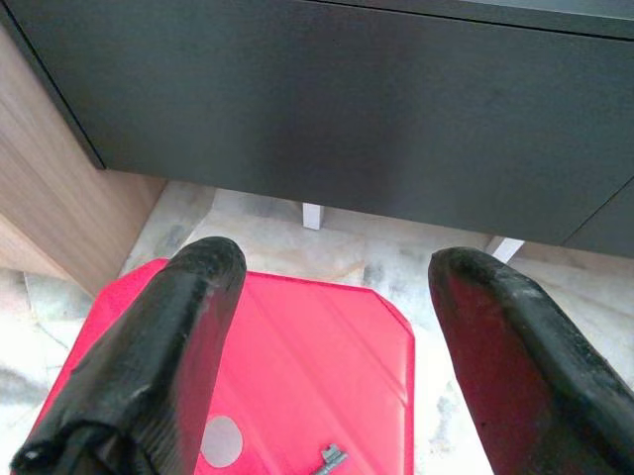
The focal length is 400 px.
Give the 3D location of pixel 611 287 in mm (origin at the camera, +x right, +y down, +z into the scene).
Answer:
(604, 115, 825)

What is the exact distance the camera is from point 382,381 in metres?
0.300

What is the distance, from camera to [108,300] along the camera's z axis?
0.331m

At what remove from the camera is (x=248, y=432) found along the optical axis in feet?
0.904

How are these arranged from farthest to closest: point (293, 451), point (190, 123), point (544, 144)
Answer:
point (190, 123) → point (544, 144) → point (293, 451)

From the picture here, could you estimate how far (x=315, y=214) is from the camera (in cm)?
83.5

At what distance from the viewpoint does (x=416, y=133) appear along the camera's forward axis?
19.52 inches

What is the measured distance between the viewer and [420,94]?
45.1cm

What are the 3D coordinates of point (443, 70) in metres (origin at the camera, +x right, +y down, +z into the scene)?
(0.132, -0.169, 0.423)

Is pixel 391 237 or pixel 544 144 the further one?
pixel 391 237

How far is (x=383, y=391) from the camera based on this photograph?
0.970 feet

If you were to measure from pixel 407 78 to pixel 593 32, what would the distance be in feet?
0.558

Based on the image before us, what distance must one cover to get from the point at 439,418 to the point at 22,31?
2.699ft

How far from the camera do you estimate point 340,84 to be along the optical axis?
46.0 cm

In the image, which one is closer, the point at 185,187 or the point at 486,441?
the point at 486,441

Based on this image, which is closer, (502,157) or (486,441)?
(486,441)

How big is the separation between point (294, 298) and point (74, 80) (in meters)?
0.445

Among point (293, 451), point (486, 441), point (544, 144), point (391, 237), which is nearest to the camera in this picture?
point (486, 441)

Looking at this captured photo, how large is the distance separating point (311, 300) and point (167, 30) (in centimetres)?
34.2

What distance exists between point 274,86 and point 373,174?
0.184 m

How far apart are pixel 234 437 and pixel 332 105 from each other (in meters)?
0.370

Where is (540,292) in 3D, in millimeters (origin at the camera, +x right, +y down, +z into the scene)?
(40, 11, 72)

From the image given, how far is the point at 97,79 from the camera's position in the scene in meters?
0.525
